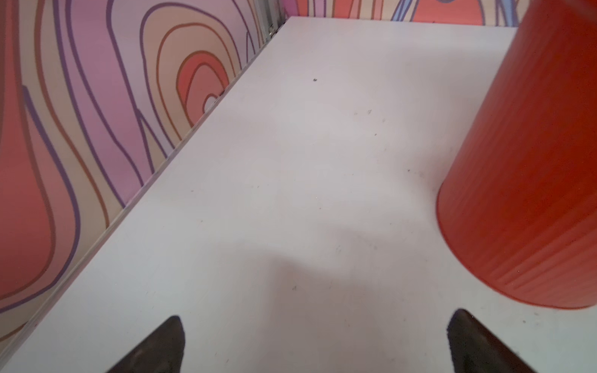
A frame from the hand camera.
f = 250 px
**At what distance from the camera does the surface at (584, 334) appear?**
13.2 cm

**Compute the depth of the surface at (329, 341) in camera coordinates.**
14.9 cm

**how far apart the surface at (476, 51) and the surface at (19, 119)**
44.1 cm

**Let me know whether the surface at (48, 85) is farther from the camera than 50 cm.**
no

